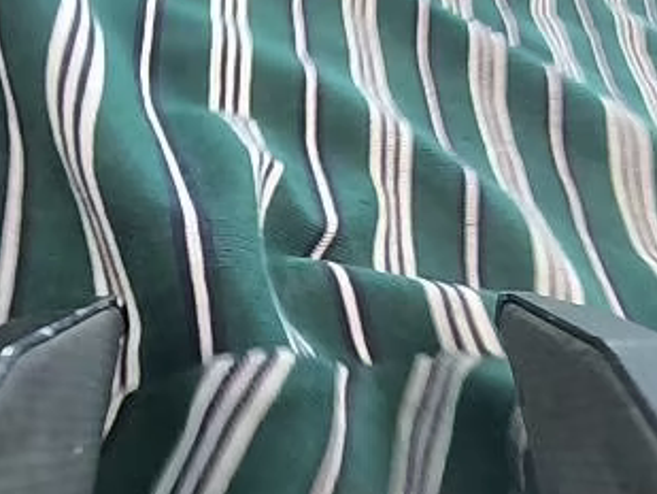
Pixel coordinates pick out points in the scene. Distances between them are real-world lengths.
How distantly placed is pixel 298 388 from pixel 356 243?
4.4 cm

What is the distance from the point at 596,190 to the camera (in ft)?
0.580

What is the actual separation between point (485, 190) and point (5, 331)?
0.365 ft

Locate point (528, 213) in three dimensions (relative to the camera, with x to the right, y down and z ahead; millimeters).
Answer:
(48, -8, 160)

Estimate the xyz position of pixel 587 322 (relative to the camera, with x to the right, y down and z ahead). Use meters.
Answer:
(0.031, 0.009, 0.080)

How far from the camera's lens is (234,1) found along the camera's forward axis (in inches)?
6.51

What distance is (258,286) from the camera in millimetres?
102

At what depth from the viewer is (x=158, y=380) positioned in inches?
3.68

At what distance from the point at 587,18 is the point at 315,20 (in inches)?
5.39

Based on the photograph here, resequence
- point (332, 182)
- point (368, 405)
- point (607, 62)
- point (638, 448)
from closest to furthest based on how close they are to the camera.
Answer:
point (638, 448), point (368, 405), point (332, 182), point (607, 62)

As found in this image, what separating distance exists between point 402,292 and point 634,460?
0.055 meters

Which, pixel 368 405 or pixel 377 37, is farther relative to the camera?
pixel 377 37

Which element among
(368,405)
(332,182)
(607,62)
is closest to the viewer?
(368,405)

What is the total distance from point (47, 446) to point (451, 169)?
0.110 meters

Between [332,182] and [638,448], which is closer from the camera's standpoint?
[638,448]

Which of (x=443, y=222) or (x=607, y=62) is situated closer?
(x=443, y=222)

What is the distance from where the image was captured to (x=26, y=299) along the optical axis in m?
0.098

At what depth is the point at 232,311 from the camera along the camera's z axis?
98mm

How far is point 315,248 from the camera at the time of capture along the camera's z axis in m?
0.123

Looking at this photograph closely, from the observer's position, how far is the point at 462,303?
0.392 ft

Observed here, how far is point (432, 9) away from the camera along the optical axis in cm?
19.5

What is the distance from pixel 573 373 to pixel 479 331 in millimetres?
40

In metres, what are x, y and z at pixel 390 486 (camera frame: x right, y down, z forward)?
(0.009, 0.035, 0.092)
